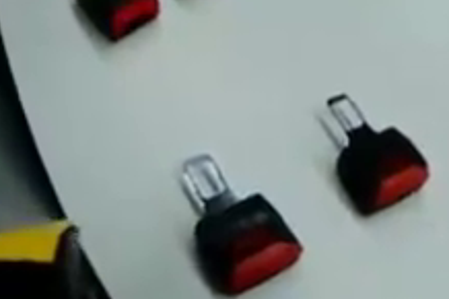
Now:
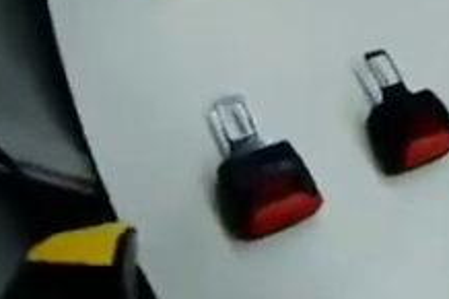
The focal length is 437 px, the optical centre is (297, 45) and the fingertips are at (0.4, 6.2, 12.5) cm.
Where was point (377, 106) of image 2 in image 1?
[345, 150]
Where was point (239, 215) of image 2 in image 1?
[221, 271]
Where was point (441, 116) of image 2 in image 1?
[409, 152]
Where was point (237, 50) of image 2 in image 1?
[201, 110]
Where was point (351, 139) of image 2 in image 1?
[322, 184]
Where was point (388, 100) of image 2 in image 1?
[354, 142]
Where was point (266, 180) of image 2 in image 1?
[243, 233]
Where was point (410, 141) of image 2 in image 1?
[381, 180]
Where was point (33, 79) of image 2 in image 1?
[2, 151]
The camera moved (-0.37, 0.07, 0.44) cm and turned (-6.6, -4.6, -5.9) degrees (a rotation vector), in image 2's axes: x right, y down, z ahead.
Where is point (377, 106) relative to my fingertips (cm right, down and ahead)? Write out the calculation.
Match in image 1: (345, 150)
Lens distortion: small
Without the rotation = (345, 150) rotated by (6.6, 4.6, 5.9) degrees = (371, 105)
Parallax in x = 371 - 377 = -6 px, too small to triangulate
Depth by eye ~ 27.3 cm
Right of the camera = (x - centre x) * depth / focal length = (377 - 297) * 27.3 / 437 = 5.0 cm
Down from the camera = (y - centre y) * depth / focal length = (106 - 45) * 27.3 / 437 = 3.8 cm
From the fingertips = (right, down, depth) - fingertips = (5.0, 3.8, 27.3) - (0.4, 6.2, 12.5) = (4.6, -2.4, 14.8) cm
Between the fingers? no
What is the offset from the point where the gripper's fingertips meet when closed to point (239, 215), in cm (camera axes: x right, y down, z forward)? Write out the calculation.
Match in image 1: (221, 271)
Lens distortion: too large to triangulate
Depth by eye ~ 21.8 cm
Right of the camera ~ -3.0 cm
Down from the camera ~ 9.0 cm
From the fingertips = (right, down, depth) - fingertips = (-3.0, 9.0, 21.8) - (0.4, 6.2, 12.5) = (-3.4, 2.8, 9.3) cm
Between the fingers? no
